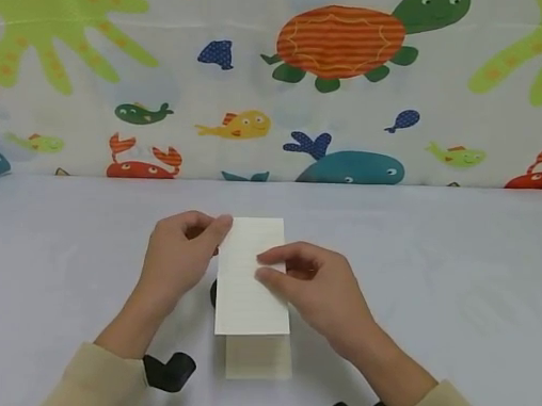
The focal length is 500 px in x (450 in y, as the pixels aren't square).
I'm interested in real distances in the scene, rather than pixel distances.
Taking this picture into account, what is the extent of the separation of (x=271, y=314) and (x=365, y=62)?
346 mm

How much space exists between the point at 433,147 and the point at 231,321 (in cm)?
40.5

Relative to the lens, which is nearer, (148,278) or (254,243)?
(148,278)

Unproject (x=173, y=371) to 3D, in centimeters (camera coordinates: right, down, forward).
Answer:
(-9.3, 17.5, 49.0)

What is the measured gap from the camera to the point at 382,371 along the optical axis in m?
0.46

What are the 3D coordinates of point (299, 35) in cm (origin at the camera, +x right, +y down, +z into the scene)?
(3.4, -22.0, 57.5)

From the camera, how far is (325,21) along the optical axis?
561 mm

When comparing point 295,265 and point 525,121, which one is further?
point 525,121

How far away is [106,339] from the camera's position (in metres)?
0.45

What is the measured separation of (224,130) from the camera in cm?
70.7

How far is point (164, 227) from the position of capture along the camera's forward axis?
52.0 cm

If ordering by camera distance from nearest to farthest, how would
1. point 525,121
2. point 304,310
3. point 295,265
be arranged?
1. point 304,310
2. point 295,265
3. point 525,121

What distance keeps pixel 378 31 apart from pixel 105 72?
0.35m

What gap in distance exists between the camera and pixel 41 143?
74.2 cm

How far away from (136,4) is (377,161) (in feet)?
1.38

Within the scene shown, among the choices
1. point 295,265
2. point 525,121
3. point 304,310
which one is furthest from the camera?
point 525,121

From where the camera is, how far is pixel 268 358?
1.946ft

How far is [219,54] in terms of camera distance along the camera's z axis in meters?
0.60

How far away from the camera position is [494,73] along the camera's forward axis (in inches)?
23.91

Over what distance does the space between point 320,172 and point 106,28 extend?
38.8cm

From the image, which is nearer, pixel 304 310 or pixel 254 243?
pixel 304 310

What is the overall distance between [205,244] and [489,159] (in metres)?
0.45

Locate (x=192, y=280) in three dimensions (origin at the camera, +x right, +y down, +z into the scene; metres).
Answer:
(-0.078, 0.084, 0.502)
